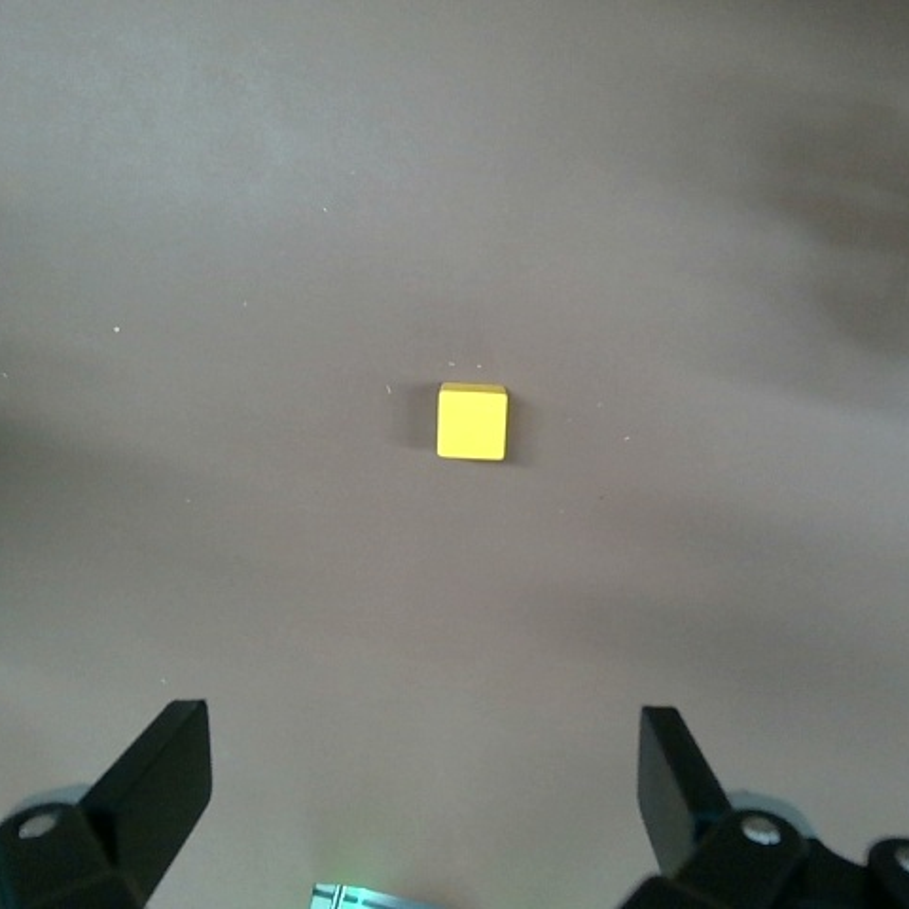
The block at pixel (x=472, y=411) is approximately 50mm in width.
